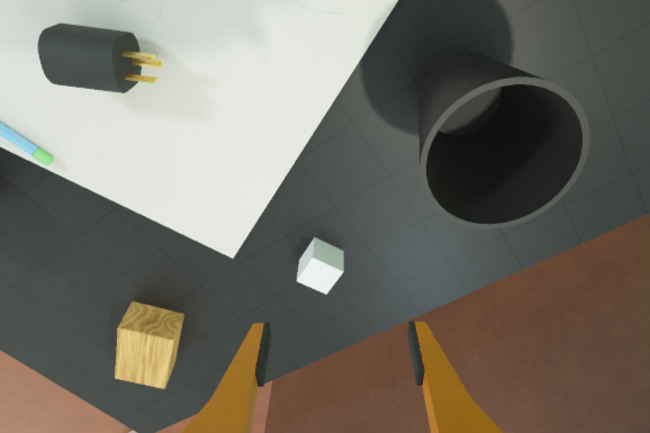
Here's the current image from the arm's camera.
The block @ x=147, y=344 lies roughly 0.296 meters from the fingertips.
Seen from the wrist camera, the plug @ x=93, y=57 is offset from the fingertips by 0.130 meters to the left.
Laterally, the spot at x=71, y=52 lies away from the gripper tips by 0.142 meters to the left.
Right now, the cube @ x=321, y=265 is 0.196 meters from the gripper tips.
